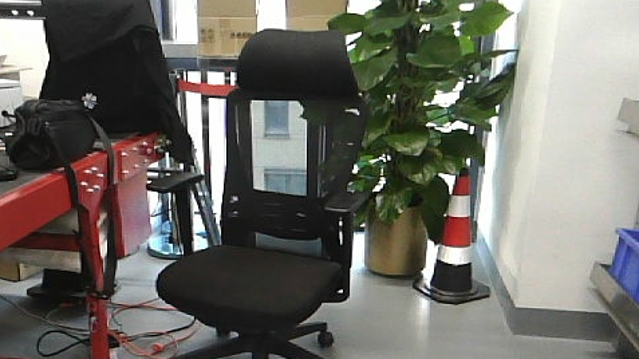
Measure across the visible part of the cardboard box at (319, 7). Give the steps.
Actual size ~ 23.4 cm
Endpoints: (287, 7), (346, 7)
Size in pixels = 346 - 287 = 59 px
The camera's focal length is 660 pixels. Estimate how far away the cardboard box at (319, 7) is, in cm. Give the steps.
Distance from the camera = focal length * actual size / size in pixels = 660 * 23.4 / 59 = 261.8 cm
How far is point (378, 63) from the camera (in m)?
2.444
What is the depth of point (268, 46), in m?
2.050
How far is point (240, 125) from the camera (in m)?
2.126
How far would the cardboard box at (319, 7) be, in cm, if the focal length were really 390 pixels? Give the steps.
Distance from the camera = focal length * actual size / size in pixels = 390 * 23.4 / 59 = 154.7 cm
